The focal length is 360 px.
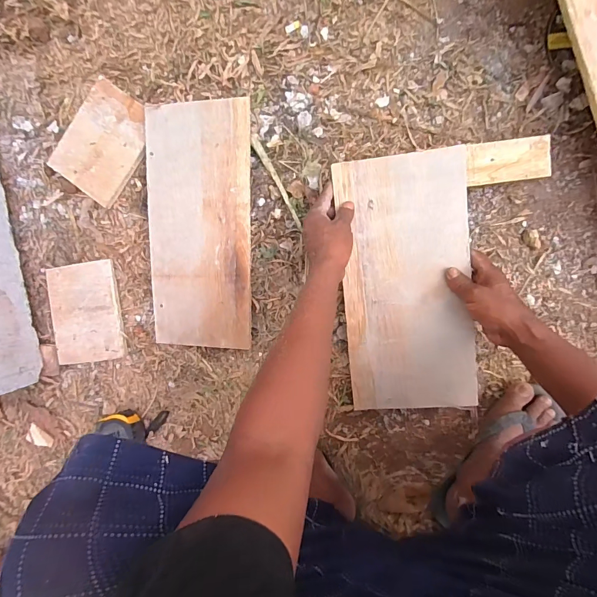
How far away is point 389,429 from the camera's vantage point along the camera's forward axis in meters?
0.608

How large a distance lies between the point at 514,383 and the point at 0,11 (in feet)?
3.621

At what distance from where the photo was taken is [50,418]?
70.0 centimetres

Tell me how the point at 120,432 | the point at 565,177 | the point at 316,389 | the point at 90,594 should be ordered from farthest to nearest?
the point at 120,432, the point at 565,177, the point at 316,389, the point at 90,594

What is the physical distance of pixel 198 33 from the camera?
60.7 cm

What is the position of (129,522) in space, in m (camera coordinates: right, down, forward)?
(-0.117, 0.155, 0.249)

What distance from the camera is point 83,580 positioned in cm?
22.6

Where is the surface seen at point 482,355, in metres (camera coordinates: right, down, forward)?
(0.287, 0.090, 0.563)

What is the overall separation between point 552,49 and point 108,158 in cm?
72.5

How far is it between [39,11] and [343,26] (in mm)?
544

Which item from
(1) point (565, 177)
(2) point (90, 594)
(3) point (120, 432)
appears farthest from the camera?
(3) point (120, 432)

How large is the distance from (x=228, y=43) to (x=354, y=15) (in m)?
0.207

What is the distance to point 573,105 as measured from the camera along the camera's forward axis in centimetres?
52.1

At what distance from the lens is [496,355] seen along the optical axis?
55.9 cm

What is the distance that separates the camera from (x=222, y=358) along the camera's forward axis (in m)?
0.636

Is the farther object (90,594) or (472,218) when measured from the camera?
(472,218)

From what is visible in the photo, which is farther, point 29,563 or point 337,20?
point 337,20

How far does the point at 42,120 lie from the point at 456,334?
0.810 m

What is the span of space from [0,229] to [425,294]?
28.81 inches

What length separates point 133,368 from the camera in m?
0.675

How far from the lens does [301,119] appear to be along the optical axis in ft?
1.920

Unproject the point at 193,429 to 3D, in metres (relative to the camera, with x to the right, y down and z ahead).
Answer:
(-0.194, 0.243, 0.667)

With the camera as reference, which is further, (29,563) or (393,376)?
(393,376)
